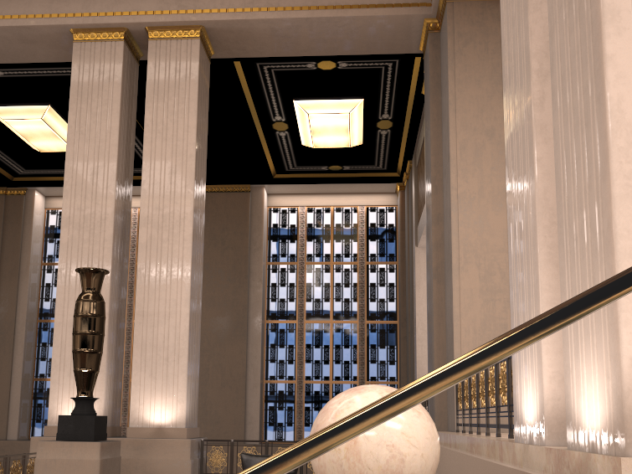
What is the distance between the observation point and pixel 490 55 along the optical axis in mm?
8964

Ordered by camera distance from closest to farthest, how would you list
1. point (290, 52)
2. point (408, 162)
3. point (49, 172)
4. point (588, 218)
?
point (588, 218) < point (290, 52) < point (408, 162) < point (49, 172)

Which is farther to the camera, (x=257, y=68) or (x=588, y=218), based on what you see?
(x=257, y=68)

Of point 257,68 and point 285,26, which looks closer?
point 285,26

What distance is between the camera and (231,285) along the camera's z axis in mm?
16032

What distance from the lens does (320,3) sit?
32.4 ft

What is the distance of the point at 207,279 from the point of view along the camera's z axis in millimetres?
16095

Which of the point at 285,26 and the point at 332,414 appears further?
the point at 285,26

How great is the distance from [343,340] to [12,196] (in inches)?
324

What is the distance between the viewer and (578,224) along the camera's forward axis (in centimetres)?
298

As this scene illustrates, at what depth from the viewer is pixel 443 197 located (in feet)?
30.5

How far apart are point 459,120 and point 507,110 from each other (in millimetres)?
4451

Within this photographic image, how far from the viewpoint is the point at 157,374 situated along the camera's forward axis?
895cm

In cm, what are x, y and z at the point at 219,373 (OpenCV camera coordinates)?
(-206, 293, 1557)

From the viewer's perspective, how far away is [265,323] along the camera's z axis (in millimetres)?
16441

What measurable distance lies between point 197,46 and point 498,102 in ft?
13.1

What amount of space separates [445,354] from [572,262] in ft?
19.5

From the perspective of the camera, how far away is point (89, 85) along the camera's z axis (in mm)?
9955

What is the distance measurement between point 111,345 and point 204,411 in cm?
657

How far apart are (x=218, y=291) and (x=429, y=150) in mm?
7715

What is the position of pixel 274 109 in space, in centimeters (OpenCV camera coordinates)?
(-73, -220, 1299)

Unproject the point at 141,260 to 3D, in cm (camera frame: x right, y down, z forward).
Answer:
(-222, 30, 933)

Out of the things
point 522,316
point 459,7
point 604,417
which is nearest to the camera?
point 604,417
